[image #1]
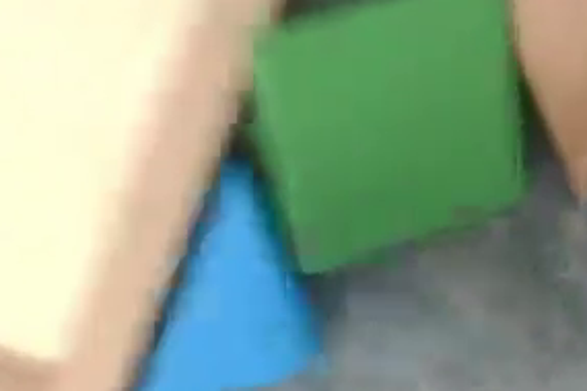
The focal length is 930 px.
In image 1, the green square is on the right.
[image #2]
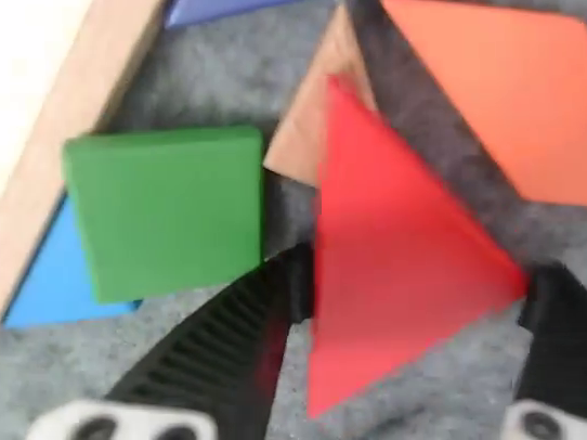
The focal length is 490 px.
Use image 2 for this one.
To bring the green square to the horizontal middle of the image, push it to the right.
